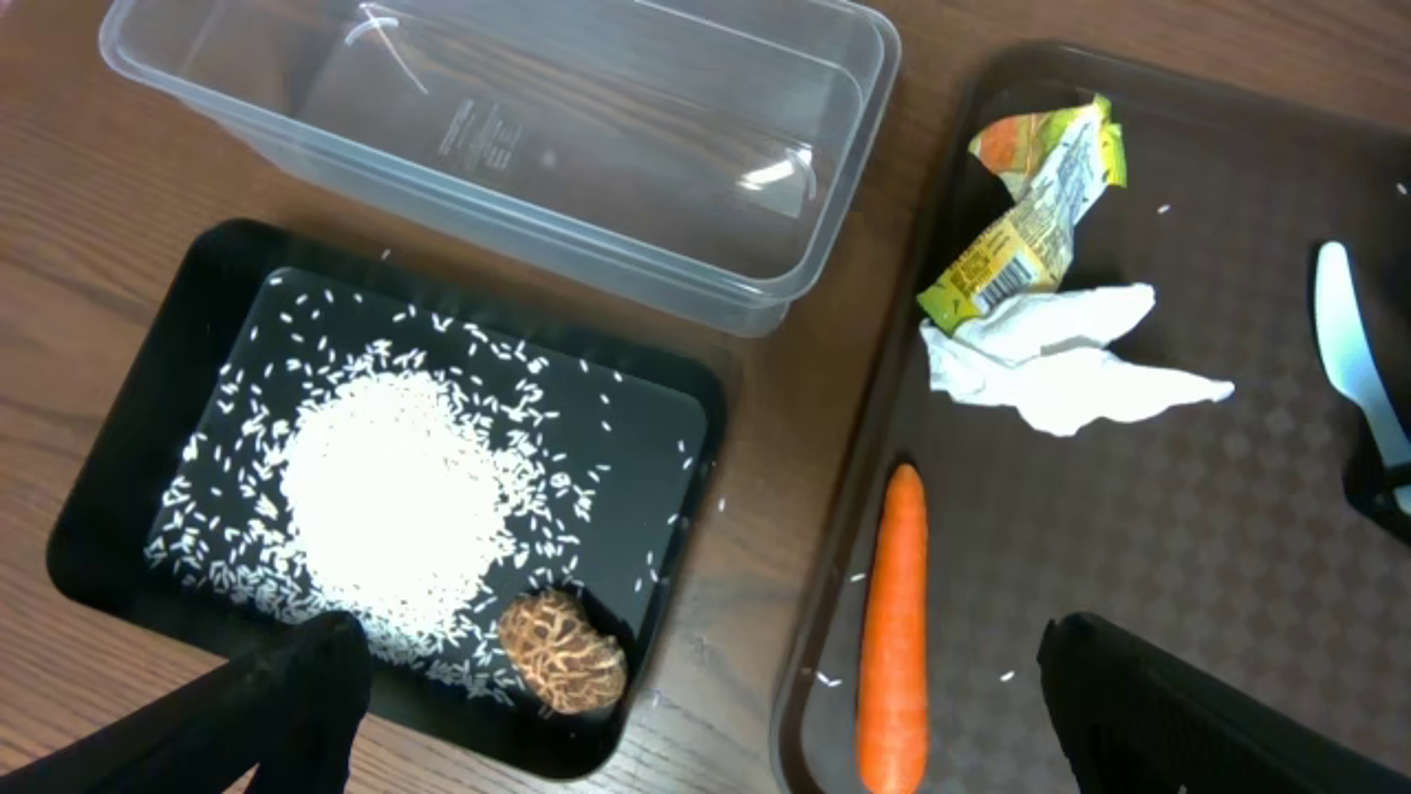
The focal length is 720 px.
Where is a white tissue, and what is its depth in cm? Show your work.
Location: (1021, 360)
Opposite edges: (1062, 294), (1089, 421)
Size in the image = sqrt((1089 - 1062)**2 + (421 - 294)**2) = 130 px
Real size ~ 5.9 cm
Distance from the camera = focal length * real size / size in the image = 720 * 5.9 / 130 = 32.7 cm
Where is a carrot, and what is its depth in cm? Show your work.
Location: (894, 731)
Opposite edges: (865, 628), (924, 628)
Size in the image = 924 - 865 = 59 px
Real size ~ 2.6 cm
Distance from the camera = focal length * real size / size in the image = 720 * 2.6 / 59 = 31.7 cm
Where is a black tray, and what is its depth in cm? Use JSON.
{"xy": [561, 748], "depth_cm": 32.1}
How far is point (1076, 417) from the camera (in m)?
0.325
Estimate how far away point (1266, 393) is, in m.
0.346
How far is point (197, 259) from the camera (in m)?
0.340
